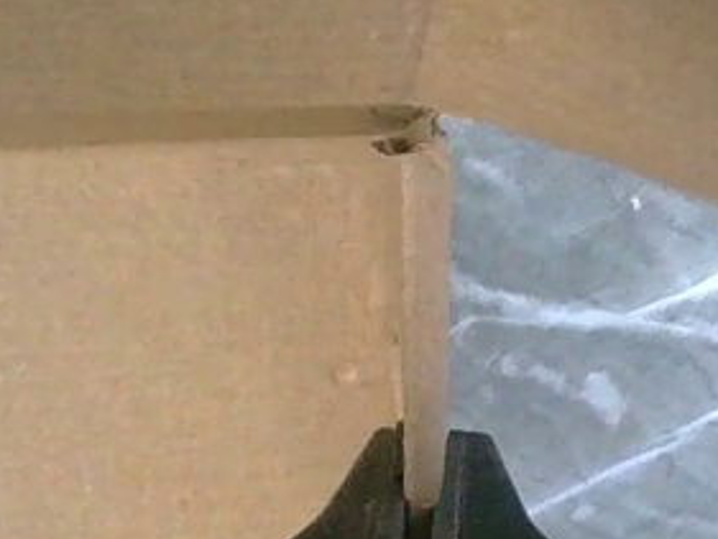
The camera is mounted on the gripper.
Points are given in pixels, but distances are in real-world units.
spatial distance point (670, 272) to point (246, 218): 6.4 centimetres
point (42, 432) camera depth: 16.3 centimetres
camera depth of point (246, 218): 15.9 centimetres
point (261, 371) distance from lens: 16.2 centimetres
point (381, 420) depth: 16.5 centimetres
